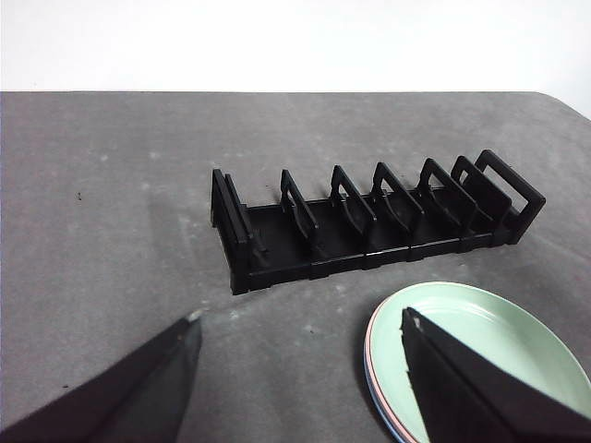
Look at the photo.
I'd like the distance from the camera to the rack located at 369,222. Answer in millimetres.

around 460 millimetres

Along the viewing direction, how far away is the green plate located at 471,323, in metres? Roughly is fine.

around 0.46 metres

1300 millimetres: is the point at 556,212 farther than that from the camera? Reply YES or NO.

NO

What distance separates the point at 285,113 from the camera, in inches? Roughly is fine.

around 29 inches

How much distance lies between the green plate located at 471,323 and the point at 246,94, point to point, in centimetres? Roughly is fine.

around 55 centimetres

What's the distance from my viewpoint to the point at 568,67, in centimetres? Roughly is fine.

around 102 centimetres

